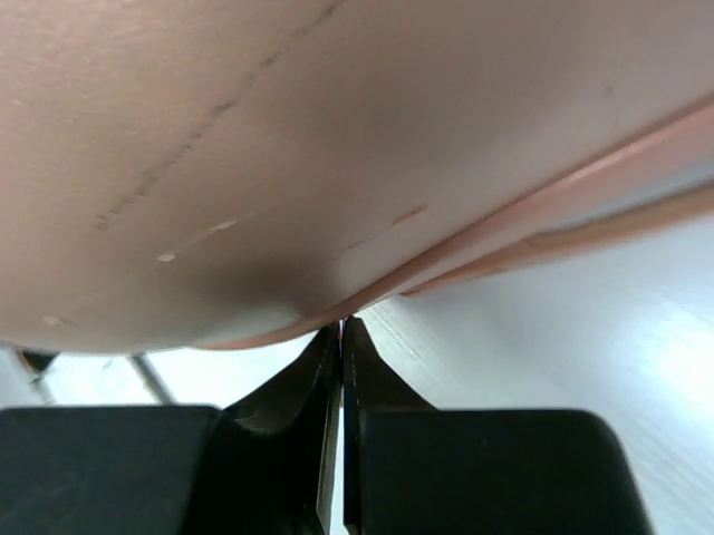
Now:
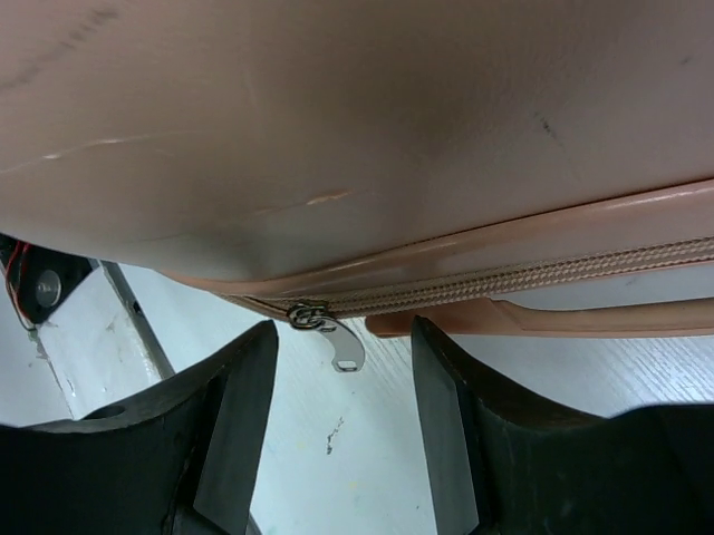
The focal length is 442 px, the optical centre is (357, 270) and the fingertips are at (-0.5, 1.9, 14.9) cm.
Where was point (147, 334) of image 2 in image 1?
[148, 371]
